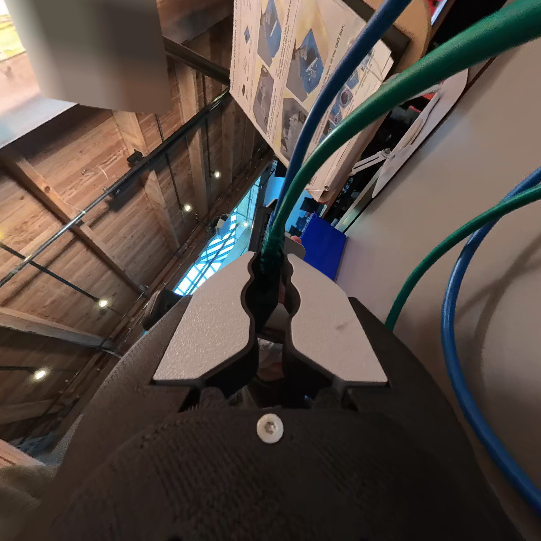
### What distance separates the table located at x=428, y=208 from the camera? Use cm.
About 25.0 cm.

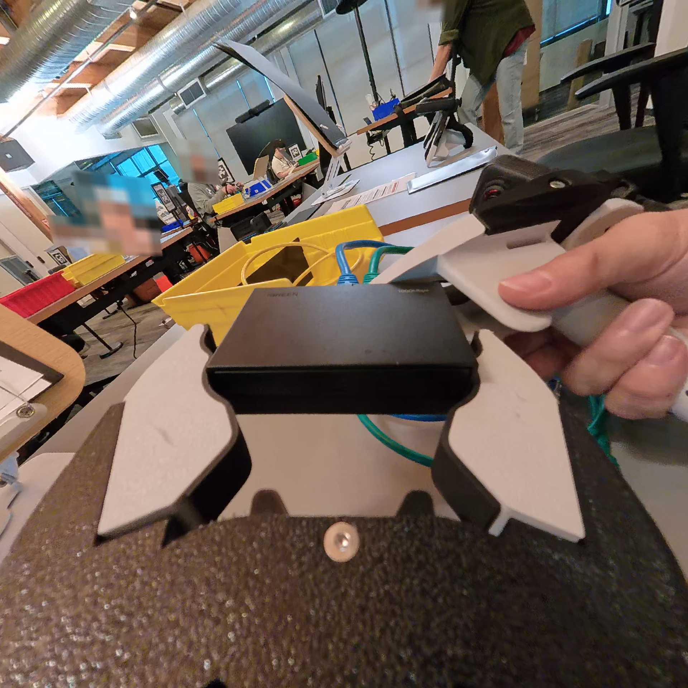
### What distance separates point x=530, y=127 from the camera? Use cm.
About 380.7 cm.

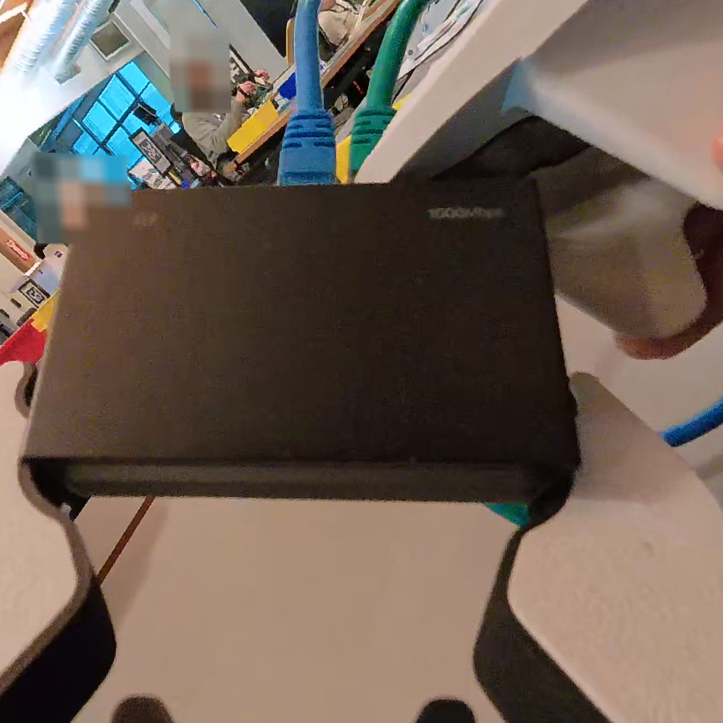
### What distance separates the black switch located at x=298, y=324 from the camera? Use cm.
About 9.3 cm.

